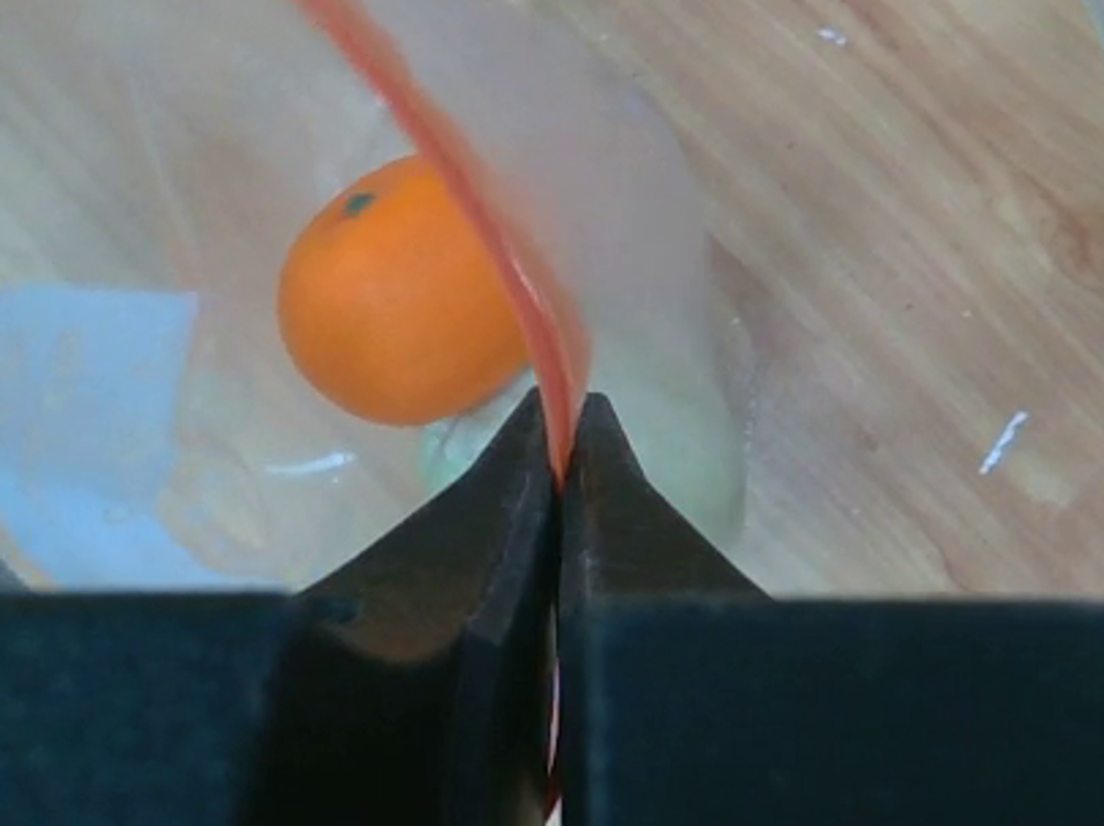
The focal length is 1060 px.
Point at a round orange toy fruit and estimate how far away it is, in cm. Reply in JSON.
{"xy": [393, 312], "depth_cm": 26.5}
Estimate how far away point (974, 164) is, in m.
0.372
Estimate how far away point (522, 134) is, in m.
0.372
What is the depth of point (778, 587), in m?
0.381
